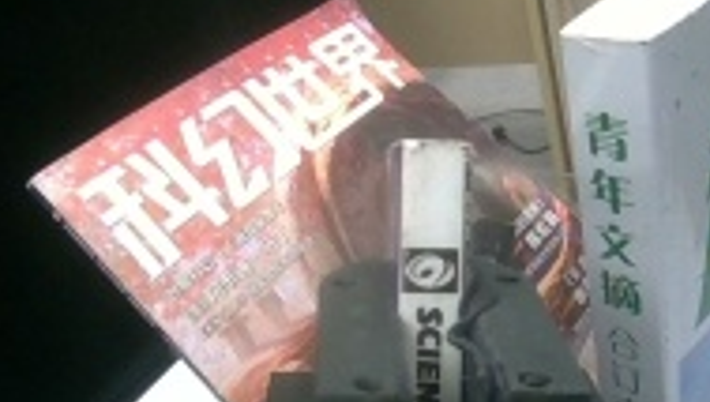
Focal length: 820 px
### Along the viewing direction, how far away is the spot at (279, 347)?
roughly 292 millimeters

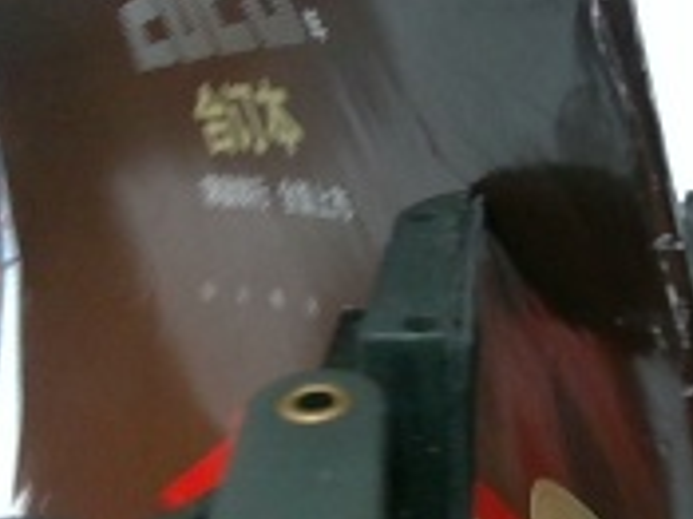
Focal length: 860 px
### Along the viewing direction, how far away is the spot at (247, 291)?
roughly 198 millimeters

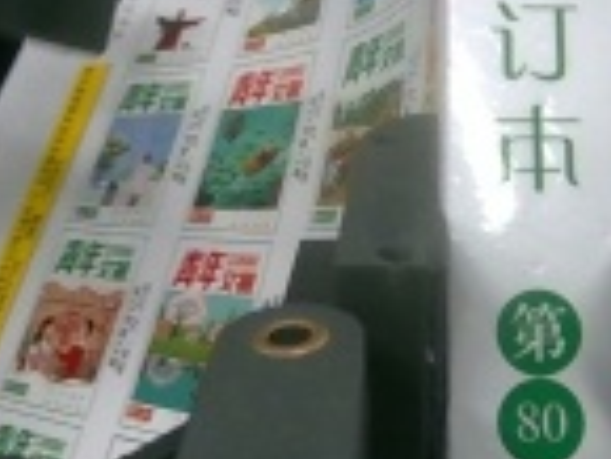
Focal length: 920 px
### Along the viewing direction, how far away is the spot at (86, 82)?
roughly 211 millimeters

